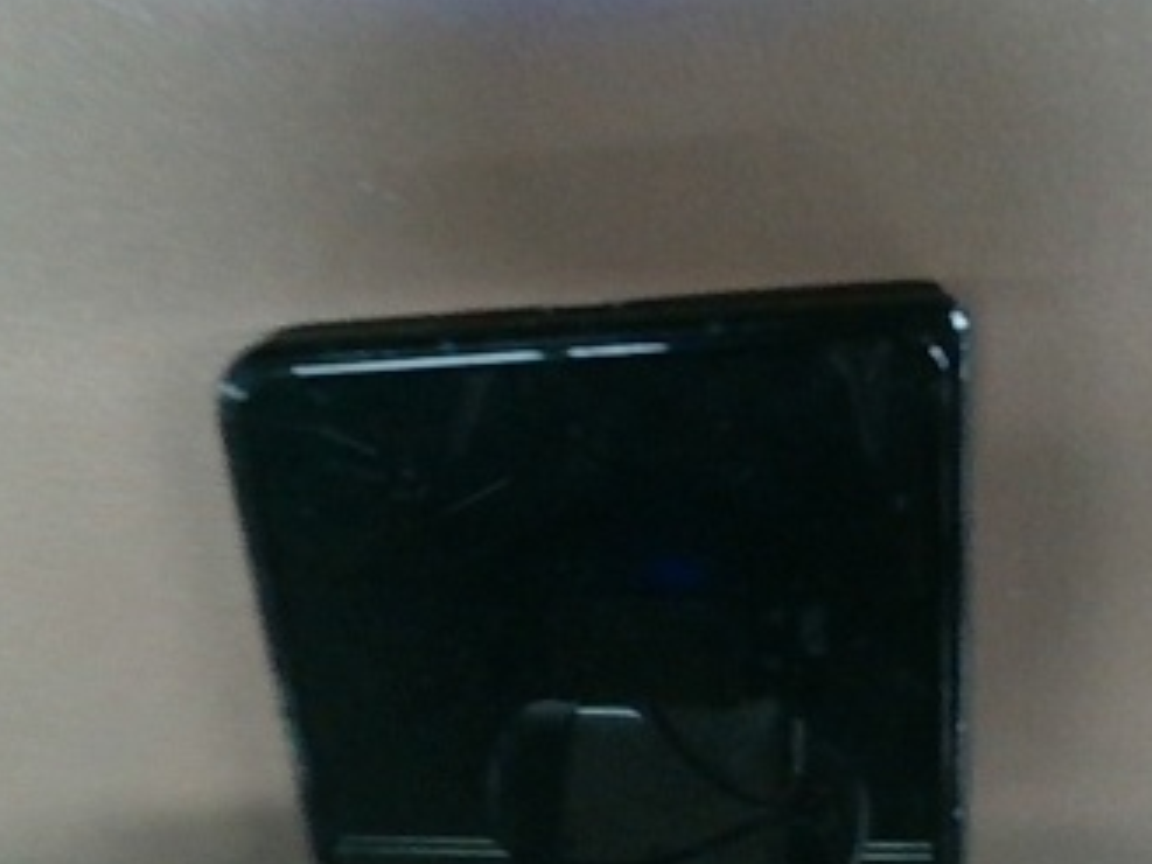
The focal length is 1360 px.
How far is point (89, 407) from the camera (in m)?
0.135
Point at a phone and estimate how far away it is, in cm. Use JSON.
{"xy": [607, 571], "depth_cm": 12.6}
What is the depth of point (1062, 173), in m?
0.125
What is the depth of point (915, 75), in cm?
12.2
